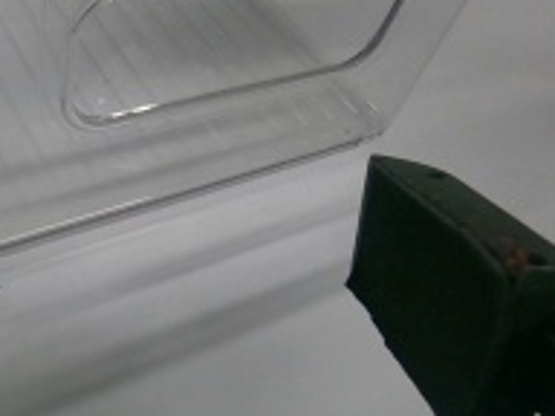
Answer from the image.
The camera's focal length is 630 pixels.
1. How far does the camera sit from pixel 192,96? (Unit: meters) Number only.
0.201
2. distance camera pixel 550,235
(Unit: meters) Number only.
0.216
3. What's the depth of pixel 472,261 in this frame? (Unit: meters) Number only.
0.089
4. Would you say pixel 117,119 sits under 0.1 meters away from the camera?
no
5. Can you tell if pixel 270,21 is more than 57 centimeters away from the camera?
no
